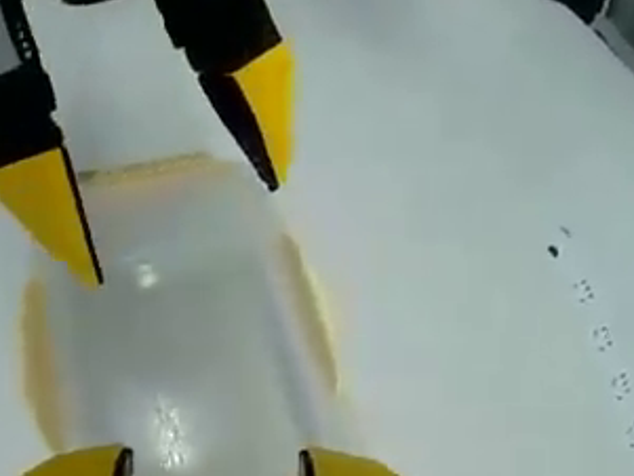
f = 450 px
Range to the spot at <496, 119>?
41.3 cm
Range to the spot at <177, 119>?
31.0 cm
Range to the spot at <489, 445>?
23.5 cm
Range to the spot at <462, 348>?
26.5 cm
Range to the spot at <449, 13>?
53.6 cm
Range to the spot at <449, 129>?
38.0 cm
